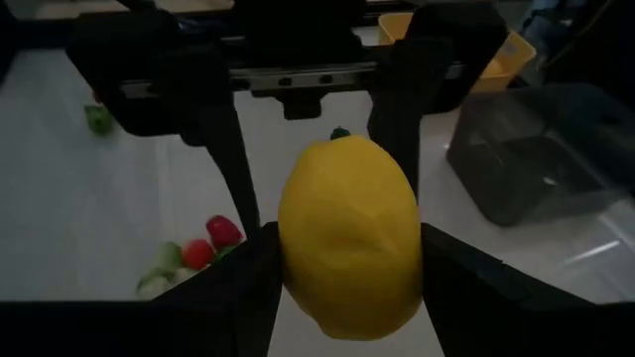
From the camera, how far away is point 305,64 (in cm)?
14.9

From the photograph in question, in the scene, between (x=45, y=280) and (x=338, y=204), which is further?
(x=45, y=280)

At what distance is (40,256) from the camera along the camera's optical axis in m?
0.276

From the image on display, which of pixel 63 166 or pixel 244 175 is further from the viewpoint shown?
pixel 63 166

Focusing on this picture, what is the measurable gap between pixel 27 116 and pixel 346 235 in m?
0.466

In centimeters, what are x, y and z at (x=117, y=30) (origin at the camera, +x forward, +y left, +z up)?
(12.3, 7.8, 5.8)

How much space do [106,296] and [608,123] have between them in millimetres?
562

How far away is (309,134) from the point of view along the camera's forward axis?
406mm

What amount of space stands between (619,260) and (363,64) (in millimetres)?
359

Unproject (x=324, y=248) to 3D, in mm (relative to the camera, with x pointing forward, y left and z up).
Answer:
(89, -1, -19)

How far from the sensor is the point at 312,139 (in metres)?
0.401

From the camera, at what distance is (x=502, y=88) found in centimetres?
46.0

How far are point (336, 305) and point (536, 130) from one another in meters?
0.471

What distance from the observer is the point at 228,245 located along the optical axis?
0.931 ft

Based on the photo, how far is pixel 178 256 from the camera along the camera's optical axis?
26.6cm

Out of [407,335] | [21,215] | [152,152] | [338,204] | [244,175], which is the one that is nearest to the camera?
[338,204]

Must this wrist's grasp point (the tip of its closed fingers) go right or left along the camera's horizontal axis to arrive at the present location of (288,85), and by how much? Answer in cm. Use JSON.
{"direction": "left", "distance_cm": 2.5}

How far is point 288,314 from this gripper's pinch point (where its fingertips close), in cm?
18.5

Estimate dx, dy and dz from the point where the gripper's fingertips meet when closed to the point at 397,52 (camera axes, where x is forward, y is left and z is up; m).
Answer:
(0.023, -0.021, 0.071)

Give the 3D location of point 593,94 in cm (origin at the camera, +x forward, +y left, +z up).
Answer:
(39.1, -33.7, 10.6)

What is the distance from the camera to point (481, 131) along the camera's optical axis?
0.337 metres

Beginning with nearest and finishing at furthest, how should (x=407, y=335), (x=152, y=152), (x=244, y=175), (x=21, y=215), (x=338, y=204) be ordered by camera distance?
(x=338, y=204)
(x=244, y=175)
(x=407, y=335)
(x=21, y=215)
(x=152, y=152)

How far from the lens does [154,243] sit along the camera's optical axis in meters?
0.293

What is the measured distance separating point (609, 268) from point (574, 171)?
136 millimetres

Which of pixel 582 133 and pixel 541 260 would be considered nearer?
pixel 541 260

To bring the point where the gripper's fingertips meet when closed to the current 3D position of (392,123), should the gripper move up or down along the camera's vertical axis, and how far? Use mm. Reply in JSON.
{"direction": "up", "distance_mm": 42}

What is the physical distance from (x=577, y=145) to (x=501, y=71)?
144 mm
